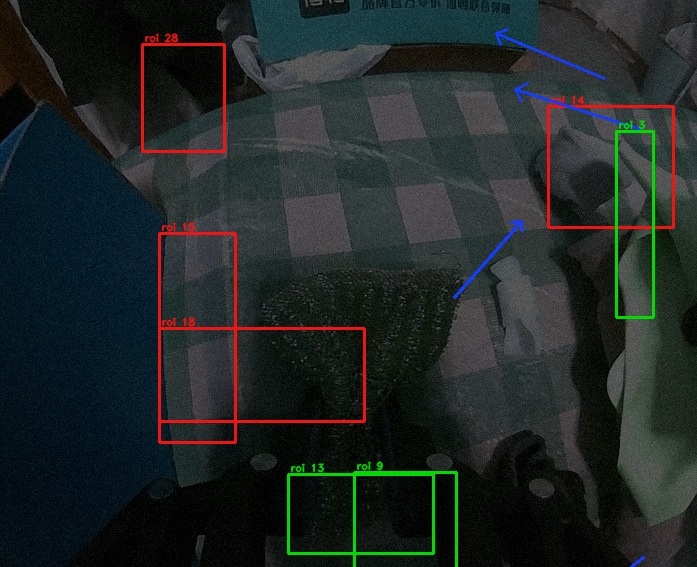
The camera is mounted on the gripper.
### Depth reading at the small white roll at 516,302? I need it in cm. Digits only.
15.0

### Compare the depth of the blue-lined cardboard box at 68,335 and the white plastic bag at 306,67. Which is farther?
white plastic bag

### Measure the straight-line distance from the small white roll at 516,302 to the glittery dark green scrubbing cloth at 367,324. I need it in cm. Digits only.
8.0

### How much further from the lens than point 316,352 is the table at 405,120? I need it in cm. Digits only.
7.7

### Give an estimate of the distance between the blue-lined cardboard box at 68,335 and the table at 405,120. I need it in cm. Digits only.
20.8

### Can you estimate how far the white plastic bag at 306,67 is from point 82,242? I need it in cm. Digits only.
30.1

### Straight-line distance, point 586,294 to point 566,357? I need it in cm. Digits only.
4.1

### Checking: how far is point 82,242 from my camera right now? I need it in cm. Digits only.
10.5

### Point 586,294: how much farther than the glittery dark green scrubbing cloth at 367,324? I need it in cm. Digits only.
4.0

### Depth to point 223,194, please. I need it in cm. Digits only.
17.3

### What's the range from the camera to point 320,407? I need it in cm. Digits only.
10.5

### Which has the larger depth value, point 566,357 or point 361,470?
point 566,357

